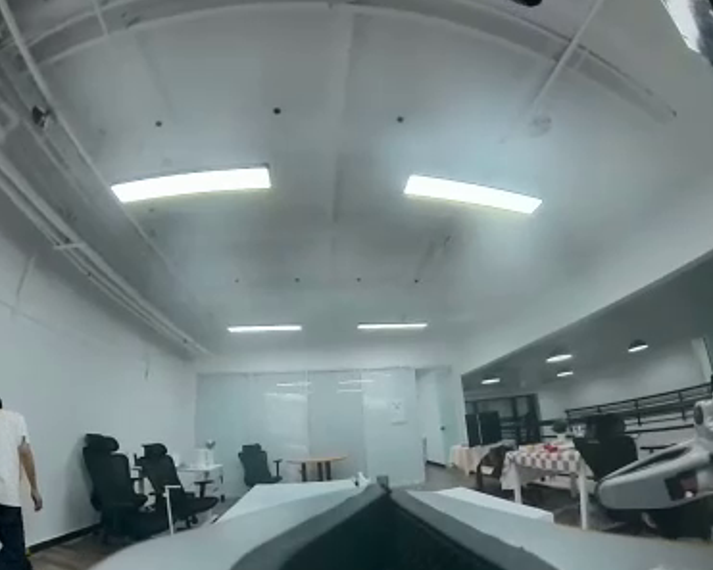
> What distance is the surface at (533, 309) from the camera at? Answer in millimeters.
4032 millimeters
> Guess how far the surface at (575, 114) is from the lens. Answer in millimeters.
2284 millimeters
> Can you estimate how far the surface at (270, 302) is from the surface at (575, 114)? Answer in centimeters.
576.7 centimeters
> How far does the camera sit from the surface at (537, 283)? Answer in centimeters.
397.4 centimeters
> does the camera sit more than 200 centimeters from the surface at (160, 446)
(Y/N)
Y
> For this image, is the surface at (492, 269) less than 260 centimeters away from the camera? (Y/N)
N
